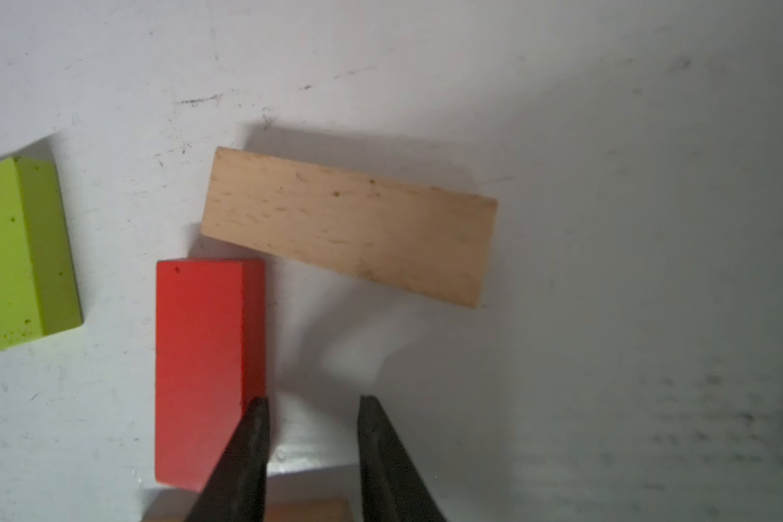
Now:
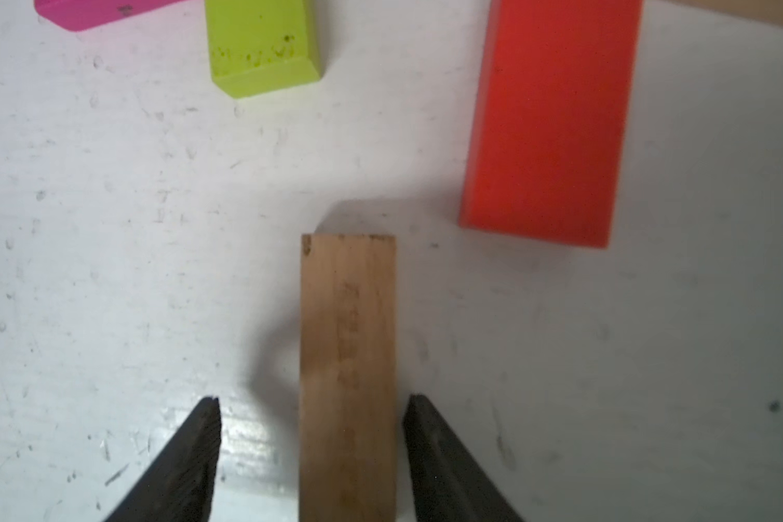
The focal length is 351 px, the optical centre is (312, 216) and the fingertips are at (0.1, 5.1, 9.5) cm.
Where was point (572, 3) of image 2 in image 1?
[200, 292]
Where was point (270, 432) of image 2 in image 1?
out of view
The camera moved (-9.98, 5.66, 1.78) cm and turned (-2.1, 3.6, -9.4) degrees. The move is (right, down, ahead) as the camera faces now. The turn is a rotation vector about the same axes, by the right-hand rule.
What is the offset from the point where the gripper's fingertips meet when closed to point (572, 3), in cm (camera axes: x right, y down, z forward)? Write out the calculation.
Match in image 1: (200, 292)
Lens distortion: small
Corrected for the turn = (200, 292) rotated by (2.1, -3.6, 9.4) degrees = (166, 259)
Shift in x = 166 - 572 = -406 px
Pixels from centre = 166 - 312 = -146 px
Depth = (focal length * move right - pixels from centre * move ahead) / shift = (351 * (-9.98) - (-146) * 1.78) / (-406) = (-3502.98 - (-259.88)) / (-406) = -3243.1 / (-406) = 8.0 cm
Right of the camera ~ 5.9 cm
Down from the camera ~ -4.5 cm
From the fingertips = (right, down, depth) - fingertips = (5.9, -4.5, 8.0) - (0.1, 5.1, 9.5) = (5.8, -9.6, -1.5) cm
If I closed now, would that point be between the fingertips? no
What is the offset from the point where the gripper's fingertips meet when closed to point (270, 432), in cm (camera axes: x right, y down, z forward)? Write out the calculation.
Match in image 1: out of view, so can't triangulate
Depth by eye ~ 10.7 cm
Right of the camera ~ -1.3 cm
Down from the camera ~ 6.2 cm
From the fingertips = (right, down, depth) - fingertips = (-1.3, 6.2, 10.7) - (0.1, 5.1, 9.5) = (-1.4, 1.1, 1.2) cm
If I closed now, would that point be between the fingertips? maybe
